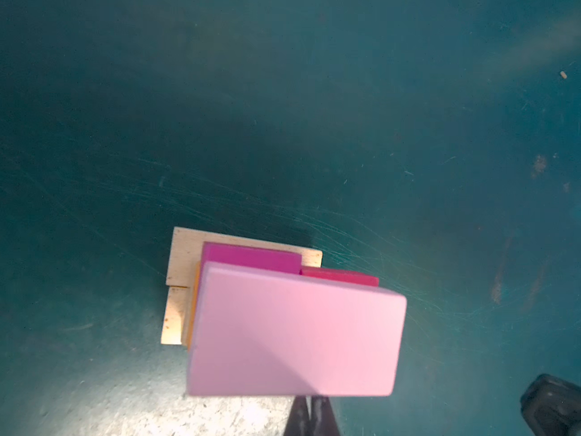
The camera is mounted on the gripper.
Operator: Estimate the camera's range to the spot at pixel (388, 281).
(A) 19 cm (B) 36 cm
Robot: (A)
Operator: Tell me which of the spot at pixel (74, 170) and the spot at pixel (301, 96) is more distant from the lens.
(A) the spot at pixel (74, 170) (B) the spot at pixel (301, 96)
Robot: (B)
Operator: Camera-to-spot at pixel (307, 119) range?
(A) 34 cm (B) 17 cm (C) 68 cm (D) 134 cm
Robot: (B)
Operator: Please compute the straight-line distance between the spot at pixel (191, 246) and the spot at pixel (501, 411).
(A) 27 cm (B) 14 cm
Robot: (A)
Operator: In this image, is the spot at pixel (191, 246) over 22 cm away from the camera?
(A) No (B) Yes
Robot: (A)
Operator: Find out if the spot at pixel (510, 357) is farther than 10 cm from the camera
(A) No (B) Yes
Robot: (B)
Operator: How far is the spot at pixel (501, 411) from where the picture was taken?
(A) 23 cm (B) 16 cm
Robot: (A)
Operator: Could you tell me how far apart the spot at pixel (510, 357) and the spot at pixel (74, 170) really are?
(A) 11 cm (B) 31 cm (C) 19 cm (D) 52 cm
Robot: (B)
